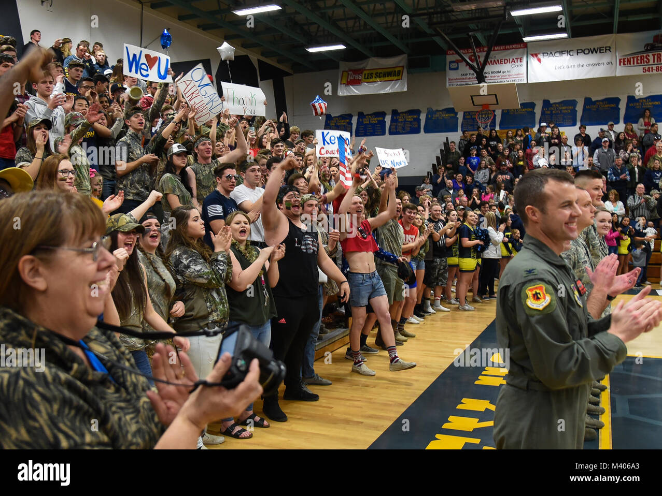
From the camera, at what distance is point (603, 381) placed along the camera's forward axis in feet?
17.7

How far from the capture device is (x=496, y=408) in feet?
7.37

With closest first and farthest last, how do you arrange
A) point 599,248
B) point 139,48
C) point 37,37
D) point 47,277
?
point 47,277, point 599,248, point 139,48, point 37,37

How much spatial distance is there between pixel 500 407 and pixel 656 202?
13195 mm

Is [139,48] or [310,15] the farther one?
[310,15]

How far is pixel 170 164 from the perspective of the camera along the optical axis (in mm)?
5875

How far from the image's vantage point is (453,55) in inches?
672

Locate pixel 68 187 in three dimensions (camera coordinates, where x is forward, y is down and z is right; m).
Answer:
(3.71, -0.42, -1.80)

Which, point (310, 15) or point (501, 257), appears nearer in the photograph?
point (501, 257)

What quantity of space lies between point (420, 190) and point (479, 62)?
640cm

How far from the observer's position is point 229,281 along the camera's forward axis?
13.2 feet

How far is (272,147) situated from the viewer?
794 centimetres

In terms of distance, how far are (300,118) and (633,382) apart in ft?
58.5

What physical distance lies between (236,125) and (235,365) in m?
5.28

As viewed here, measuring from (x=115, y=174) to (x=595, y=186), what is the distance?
186 inches

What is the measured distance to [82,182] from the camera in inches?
189

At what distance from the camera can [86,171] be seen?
4904 millimetres

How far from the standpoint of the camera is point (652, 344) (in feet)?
22.8

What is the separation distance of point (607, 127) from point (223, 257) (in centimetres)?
1719

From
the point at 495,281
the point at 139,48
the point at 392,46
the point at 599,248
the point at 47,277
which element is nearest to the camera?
the point at 47,277

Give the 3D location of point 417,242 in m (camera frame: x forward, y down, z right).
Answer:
(7.53, -0.08, 1.19)

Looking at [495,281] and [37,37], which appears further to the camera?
[495,281]

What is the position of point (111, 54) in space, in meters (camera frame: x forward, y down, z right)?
(13.15, -4.70, -5.33)
